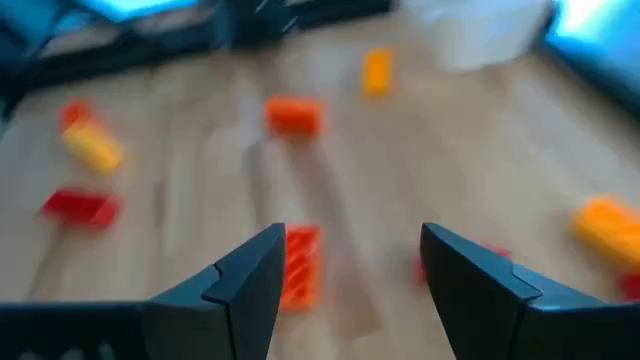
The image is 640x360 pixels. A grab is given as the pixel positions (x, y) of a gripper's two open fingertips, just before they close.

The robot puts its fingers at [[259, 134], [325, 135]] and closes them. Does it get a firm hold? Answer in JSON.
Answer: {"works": false, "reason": "slips"}

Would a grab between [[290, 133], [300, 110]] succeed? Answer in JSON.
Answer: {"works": true}

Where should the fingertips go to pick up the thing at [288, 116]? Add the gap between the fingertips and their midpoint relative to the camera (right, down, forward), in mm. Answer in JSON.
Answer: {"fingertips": [[260, 122], [332, 121]], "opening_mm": 87, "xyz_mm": [-36, -71, 386]}

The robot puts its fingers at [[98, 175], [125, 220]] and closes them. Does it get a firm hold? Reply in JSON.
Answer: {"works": false, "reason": "slips"}

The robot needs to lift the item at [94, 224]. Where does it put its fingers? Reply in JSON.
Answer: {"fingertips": [[43, 216], [115, 228]]}

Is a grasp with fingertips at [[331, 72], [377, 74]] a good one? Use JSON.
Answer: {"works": false, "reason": "finger_hits_object"}

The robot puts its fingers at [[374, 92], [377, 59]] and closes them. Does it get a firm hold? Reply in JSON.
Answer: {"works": true}

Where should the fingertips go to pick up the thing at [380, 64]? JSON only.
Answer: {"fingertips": [[357, 73], [394, 76]]}

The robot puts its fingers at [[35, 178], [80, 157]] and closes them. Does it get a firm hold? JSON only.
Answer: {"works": false, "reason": "finger_hits_object"}

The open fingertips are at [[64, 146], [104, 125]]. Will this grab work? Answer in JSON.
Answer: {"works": true}

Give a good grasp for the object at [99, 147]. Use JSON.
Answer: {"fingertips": [[68, 150], [108, 128]]}

